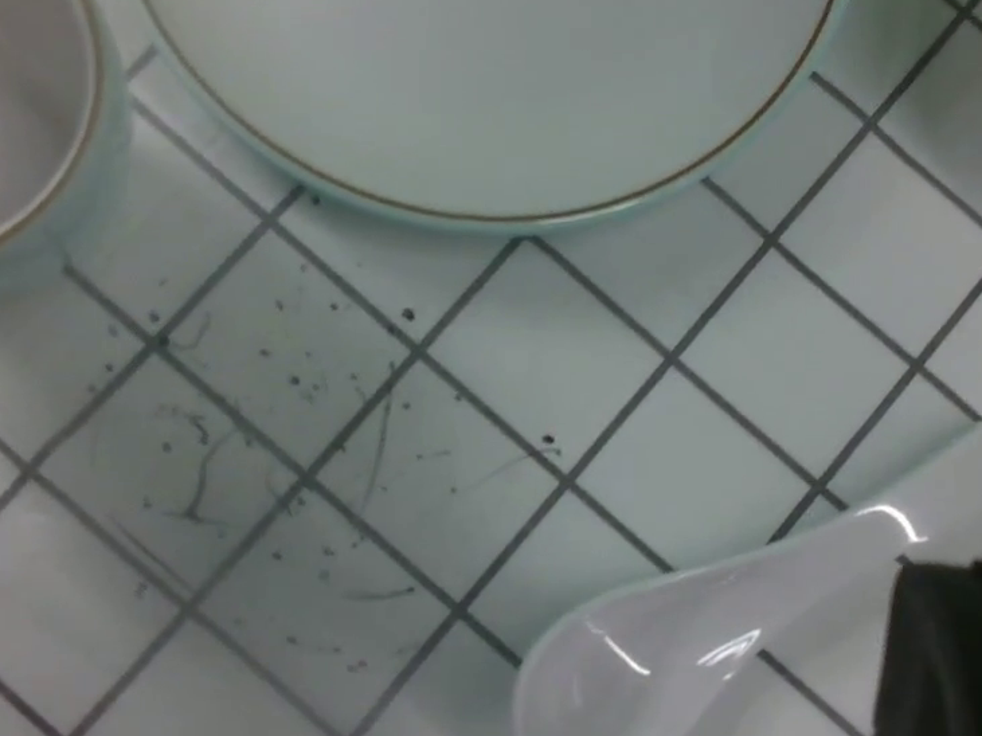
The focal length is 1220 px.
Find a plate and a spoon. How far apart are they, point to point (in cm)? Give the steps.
Plate: pixel (489, 20), depth ≈ 29.6 cm
Spoon: pixel (640, 656), depth ≈ 28.1 cm
Difference across the image ≈ 15.5 cm
Depth difference = 29.6 - 28.1 = 1.5 cm
Straight-line distance = √(difference across the image² + depth difference²) = √(15.5² + 1.5²) = 15.6 cm
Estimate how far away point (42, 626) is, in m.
0.274
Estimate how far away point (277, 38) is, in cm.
28.7
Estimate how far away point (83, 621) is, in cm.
27.5
